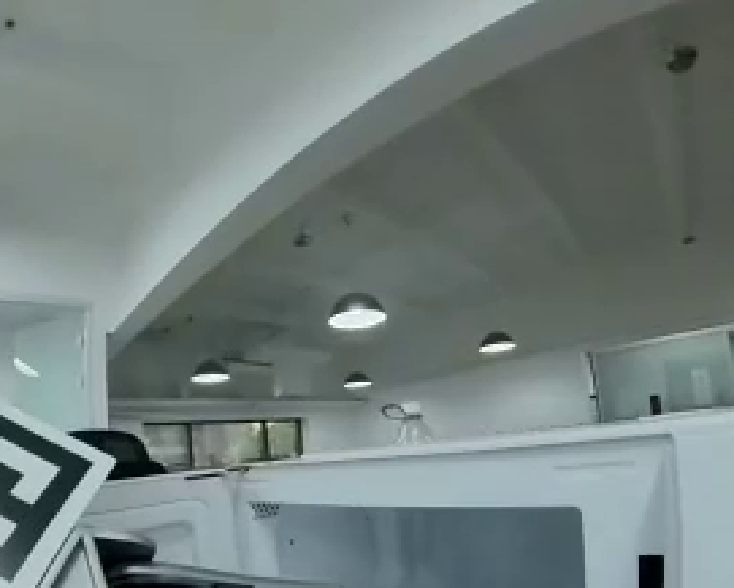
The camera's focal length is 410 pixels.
- How far off is point x=125, y=459 from whoever took this picture? [m] Format: JSON
- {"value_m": 1.06}
- I want the one farther from the camera, point x=432, y=169 or point x=166, y=375. Format: JSON
- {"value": "point x=166, y=375"}
- What is the true 3D distance from point x=125, y=459 to point x=583, y=212? [m] Format: JSON
- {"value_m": 4.26}
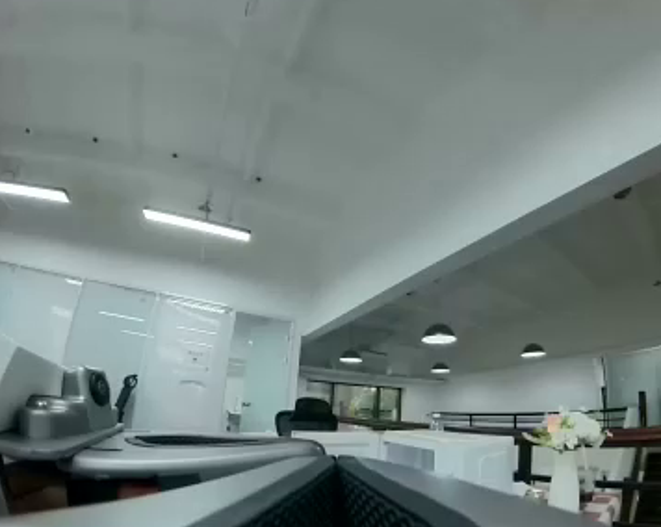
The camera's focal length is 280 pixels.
- How far off is point x=331, y=474 from whoever took this picture? [m] Format: JSON
- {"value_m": 0.08}
- I want the one farther from the camera, point x=383, y=71 or point x=301, y=277. Format: JSON
- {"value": "point x=301, y=277"}
- What is the true 3D distance from point x=301, y=277 to point x=439, y=351? [m] Format: JSON
- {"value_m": 3.55}
